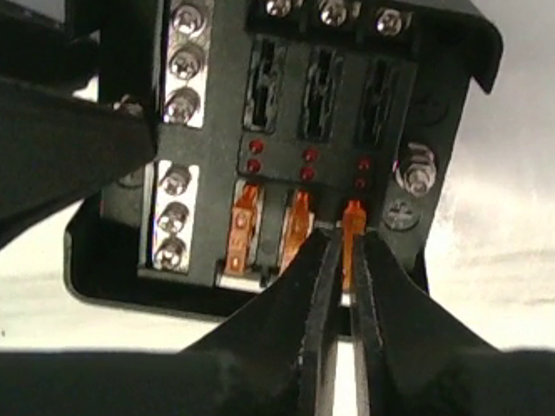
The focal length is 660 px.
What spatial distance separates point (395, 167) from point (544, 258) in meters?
0.066

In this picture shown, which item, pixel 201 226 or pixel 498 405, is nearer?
pixel 498 405

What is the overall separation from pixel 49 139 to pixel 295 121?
0.049 metres

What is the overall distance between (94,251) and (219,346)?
93mm

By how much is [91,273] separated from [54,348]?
2.72 inches

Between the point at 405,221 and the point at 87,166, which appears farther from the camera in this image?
the point at 405,221

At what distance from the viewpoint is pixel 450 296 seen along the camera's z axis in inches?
7.63

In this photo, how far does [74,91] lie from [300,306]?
0.095 meters

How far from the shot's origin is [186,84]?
142mm

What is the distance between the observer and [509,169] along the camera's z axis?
171 mm

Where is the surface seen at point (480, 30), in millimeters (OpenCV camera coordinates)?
(40, -35, 125)

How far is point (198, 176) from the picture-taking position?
0.153 metres

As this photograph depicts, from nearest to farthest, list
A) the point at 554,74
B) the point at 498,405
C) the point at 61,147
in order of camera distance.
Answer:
the point at 498,405 → the point at 61,147 → the point at 554,74

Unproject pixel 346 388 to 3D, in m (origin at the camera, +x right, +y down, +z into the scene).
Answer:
(0.023, 0.057, 0.213)

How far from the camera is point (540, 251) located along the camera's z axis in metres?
0.183

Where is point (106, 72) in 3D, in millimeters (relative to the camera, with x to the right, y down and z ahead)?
(-38, -30, 150)

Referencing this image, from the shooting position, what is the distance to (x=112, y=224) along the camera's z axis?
0.552ft

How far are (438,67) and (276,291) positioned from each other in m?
0.065

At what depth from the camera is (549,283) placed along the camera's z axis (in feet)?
0.618

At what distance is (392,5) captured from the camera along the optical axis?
0.124 m

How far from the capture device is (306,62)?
5.36 inches

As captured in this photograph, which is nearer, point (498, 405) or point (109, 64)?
point (498, 405)

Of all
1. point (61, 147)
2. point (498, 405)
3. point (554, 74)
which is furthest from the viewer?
point (554, 74)
